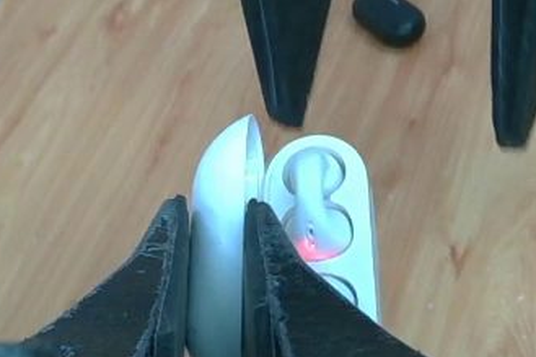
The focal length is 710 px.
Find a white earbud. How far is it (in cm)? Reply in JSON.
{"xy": [316, 220], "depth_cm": 15.4}
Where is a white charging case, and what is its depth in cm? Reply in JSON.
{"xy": [235, 176], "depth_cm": 14.6}
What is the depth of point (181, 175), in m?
0.543
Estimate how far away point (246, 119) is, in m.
0.154
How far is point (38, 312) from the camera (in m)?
0.505
